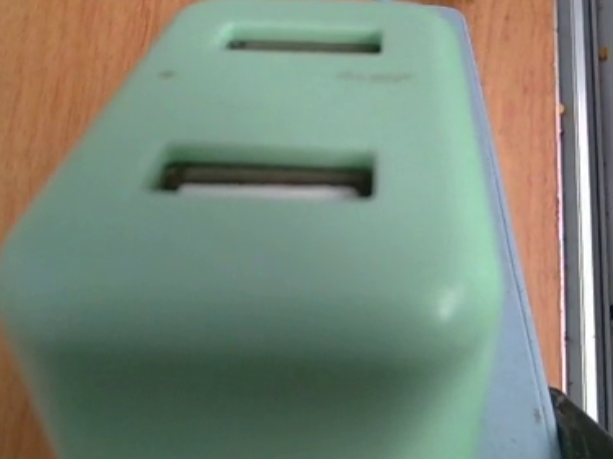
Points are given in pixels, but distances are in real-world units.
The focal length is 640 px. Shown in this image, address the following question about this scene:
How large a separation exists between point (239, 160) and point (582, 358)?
0.807ft

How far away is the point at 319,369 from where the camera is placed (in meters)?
0.038

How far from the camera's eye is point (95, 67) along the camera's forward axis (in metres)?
0.242

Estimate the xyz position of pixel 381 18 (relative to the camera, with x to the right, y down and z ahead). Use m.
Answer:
(0.007, -0.019, 0.055)

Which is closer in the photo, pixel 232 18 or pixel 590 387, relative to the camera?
pixel 232 18

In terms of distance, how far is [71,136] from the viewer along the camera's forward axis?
0.236 meters

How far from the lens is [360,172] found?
0.042 metres

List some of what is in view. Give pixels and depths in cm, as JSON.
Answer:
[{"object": "green adapter", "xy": [272, 301], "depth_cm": 3.6}, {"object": "strip", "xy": [509, 347], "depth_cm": 8.4}]

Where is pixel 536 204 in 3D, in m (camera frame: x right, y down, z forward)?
(0.096, -0.010, 0.260)

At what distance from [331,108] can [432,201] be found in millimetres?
11

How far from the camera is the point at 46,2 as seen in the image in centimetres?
24.4

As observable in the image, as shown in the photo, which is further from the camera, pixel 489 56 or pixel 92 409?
pixel 489 56

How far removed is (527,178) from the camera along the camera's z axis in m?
0.262

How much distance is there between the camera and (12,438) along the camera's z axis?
21.4 centimetres

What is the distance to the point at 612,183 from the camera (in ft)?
0.891
